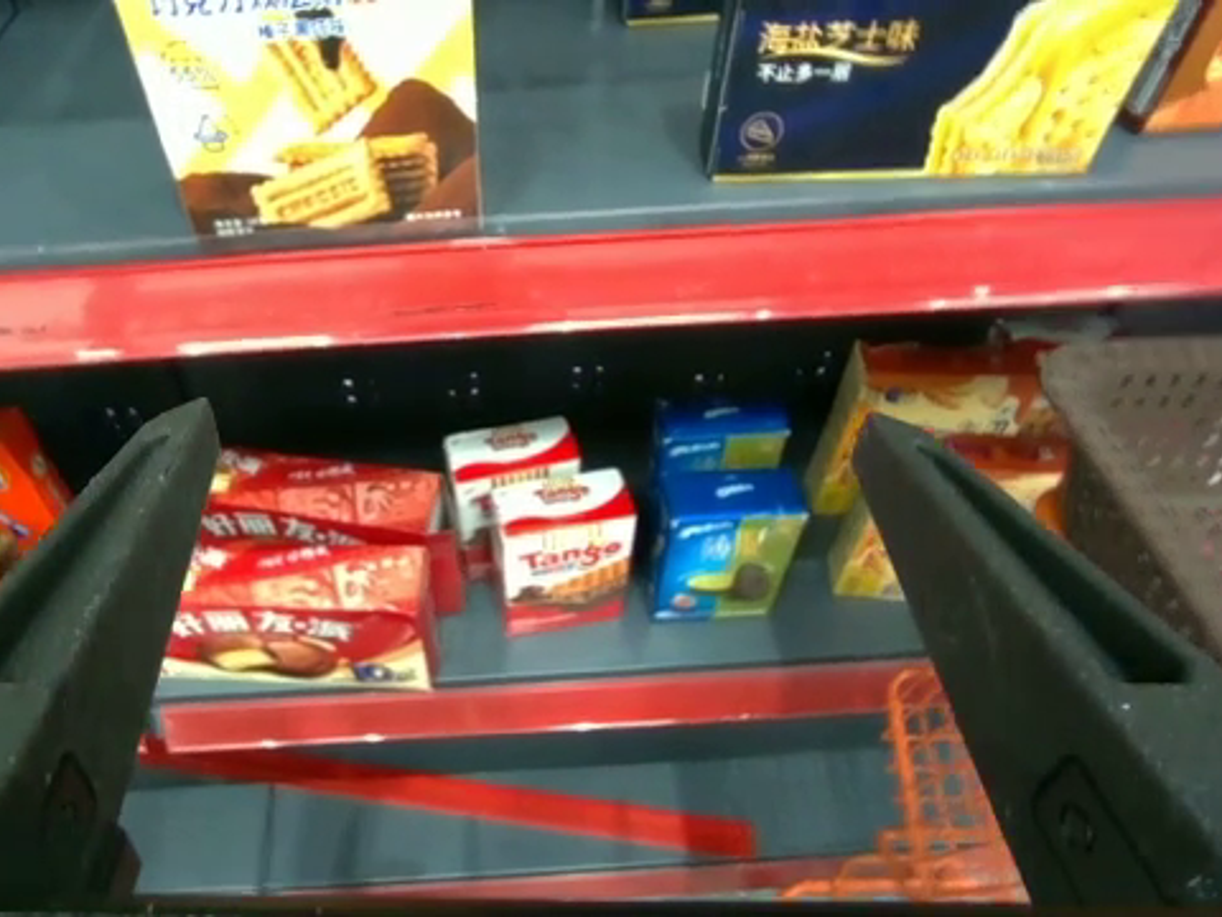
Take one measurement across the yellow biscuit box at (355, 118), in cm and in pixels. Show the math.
Real size ≈ 11.1 cm
Endpoints: (154, 118), (474, 118)
Size in pixels = 474 - 154 = 320 px
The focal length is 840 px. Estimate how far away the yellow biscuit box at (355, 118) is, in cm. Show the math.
Depth = focal length · real size / size in pixels = 840 · 11.1 / 320 = 29.1 cm
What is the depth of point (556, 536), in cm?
56.6
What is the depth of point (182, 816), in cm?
95.1
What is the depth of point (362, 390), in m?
0.75
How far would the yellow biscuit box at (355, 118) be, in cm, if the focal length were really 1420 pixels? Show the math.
Depth = focal length · real size / size in pixels = 1420 · 11.1 / 320 = 49.3 cm
